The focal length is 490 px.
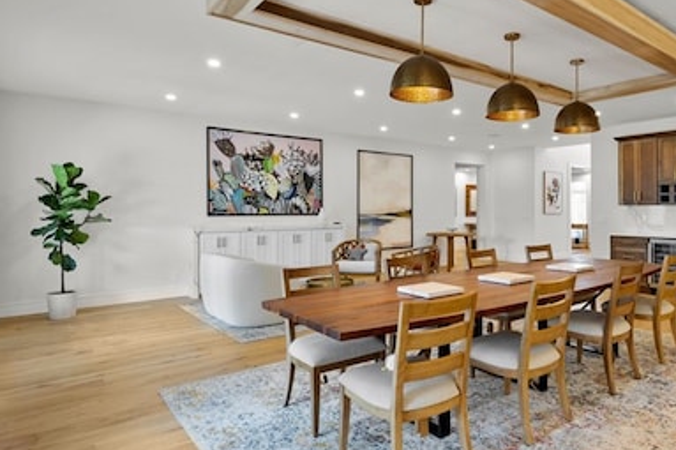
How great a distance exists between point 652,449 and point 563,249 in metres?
8.26

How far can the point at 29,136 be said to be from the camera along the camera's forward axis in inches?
247

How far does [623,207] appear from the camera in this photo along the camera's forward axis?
666 cm

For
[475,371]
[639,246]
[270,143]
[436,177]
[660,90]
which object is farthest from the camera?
[436,177]

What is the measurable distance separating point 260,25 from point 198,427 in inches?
94.7

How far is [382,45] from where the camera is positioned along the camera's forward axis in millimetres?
3615

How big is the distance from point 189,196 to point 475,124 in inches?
164

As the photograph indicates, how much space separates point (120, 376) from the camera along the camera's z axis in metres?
3.93

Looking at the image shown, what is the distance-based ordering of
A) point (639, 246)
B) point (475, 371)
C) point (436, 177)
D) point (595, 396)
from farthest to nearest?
point (436, 177)
point (639, 246)
point (475, 371)
point (595, 396)

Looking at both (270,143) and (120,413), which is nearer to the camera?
(120,413)

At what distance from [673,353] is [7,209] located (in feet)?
22.7

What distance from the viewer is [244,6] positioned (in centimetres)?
278

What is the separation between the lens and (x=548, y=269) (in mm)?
3741

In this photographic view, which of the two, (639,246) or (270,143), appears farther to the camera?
(270,143)

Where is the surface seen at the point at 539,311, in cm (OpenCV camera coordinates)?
(104, 45, 243)

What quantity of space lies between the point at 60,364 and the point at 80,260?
8.20ft

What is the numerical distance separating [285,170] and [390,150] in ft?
7.28

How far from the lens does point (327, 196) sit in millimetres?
8295

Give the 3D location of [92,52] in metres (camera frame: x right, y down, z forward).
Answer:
(-1.97, -1.45, 4.43)

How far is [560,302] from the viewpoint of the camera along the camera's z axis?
2537 mm

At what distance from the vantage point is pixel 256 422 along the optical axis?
117 inches

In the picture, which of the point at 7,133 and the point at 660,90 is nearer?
the point at 660,90

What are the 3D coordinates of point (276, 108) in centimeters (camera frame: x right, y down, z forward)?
(-73, -150, 643)
